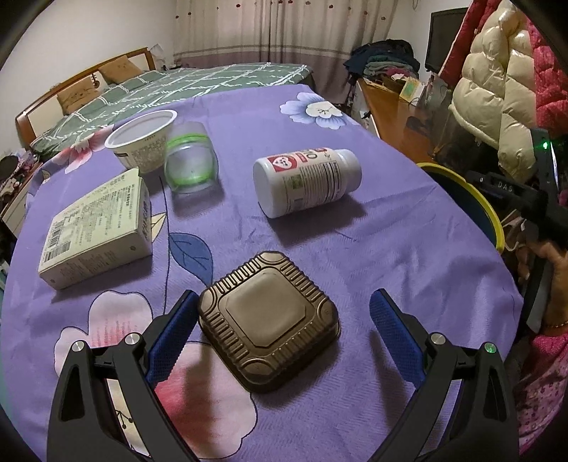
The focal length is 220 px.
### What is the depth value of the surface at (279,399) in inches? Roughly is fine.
4 inches

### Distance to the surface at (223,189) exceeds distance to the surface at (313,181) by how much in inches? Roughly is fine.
2 inches

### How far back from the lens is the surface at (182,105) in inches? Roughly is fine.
12 inches

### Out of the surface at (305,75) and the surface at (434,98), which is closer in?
The surface at (434,98)

